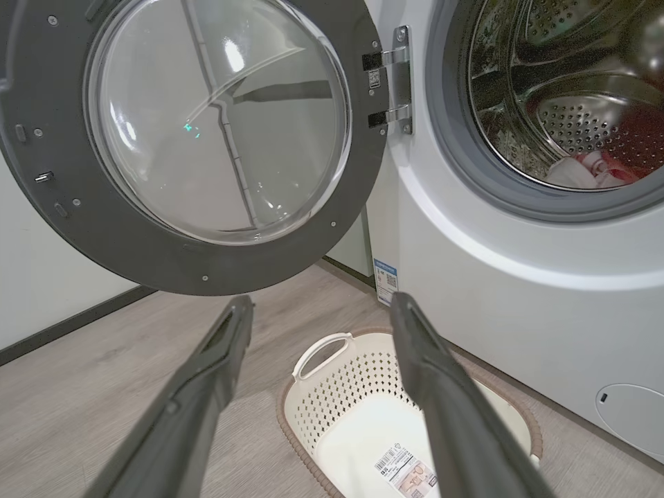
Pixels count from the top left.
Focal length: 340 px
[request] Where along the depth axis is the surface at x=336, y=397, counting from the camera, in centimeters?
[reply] Approx. 54.6 centimeters.
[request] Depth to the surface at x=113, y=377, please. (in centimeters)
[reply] Approx. 75.3 centimeters.
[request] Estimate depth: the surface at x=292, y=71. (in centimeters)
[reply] Approx. 37.1 centimeters.
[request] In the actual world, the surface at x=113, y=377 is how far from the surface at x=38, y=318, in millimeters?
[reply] Approx. 369 millimeters.
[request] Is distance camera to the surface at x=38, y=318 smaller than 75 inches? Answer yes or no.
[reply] Yes.
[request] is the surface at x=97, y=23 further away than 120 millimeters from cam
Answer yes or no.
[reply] Yes.
